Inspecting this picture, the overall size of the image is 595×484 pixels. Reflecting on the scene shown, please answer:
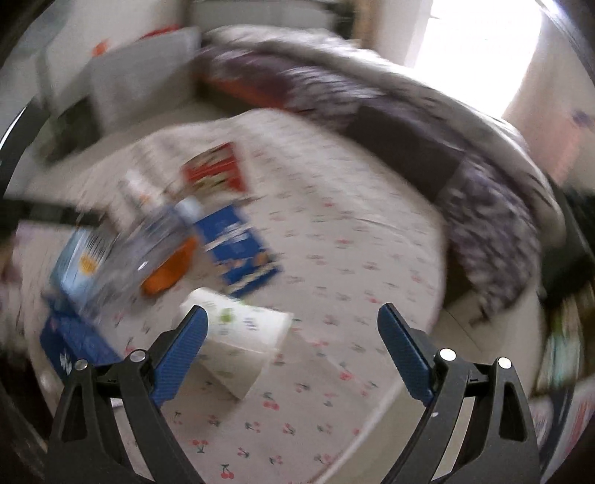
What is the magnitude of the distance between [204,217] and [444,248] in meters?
0.432

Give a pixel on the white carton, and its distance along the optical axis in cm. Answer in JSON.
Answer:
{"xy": [244, 335], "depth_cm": 15.6}

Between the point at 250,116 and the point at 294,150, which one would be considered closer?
the point at 294,150

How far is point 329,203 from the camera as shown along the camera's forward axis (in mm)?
312

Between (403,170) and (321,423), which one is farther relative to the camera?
(403,170)

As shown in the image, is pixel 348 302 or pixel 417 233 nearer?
pixel 348 302

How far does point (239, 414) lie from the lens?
160 mm

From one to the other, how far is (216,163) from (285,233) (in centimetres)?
12.6

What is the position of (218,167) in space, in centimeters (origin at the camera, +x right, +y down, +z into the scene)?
(-9.4, -10.0, 26.9)

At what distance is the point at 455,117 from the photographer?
0.379 m

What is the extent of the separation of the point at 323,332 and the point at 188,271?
6.20 inches

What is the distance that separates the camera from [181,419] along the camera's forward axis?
146 millimetres

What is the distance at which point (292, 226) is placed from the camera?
287 mm

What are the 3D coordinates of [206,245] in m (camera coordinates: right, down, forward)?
(-0.093, -0.001, 0.235)

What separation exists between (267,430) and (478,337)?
0.686 m

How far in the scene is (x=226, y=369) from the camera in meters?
0.145

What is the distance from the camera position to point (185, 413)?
151 mm

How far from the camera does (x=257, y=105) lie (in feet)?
2.288
